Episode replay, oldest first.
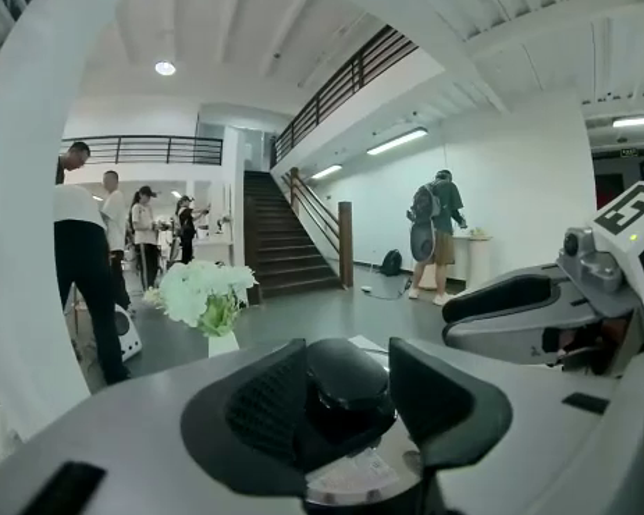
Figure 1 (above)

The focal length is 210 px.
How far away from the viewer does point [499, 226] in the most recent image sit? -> 2.11 m.
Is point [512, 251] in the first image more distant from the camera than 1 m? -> Yes.
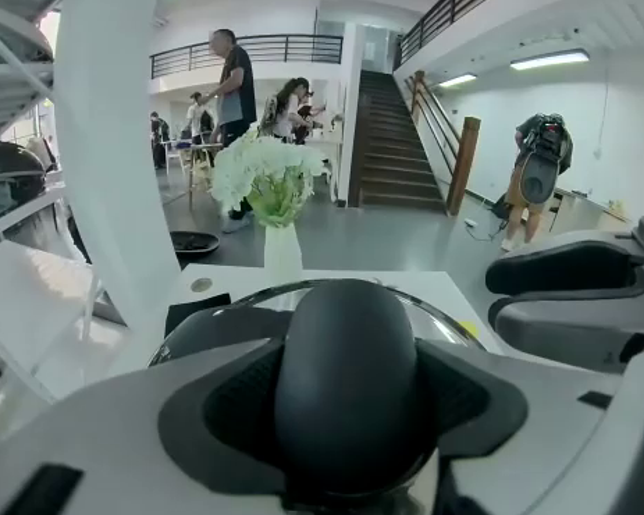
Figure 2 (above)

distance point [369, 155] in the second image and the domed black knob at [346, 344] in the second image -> 3.24 m.
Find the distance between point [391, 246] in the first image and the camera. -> 3.81 m.
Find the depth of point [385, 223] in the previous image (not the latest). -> 3.88 m.
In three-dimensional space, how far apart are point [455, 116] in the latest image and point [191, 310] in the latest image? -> 5.59 m.
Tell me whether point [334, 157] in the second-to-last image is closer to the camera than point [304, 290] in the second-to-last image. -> No.
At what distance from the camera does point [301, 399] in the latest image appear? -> 0.09 m.
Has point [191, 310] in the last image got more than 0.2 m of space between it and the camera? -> Yes.
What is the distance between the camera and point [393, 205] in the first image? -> 3.69 m.
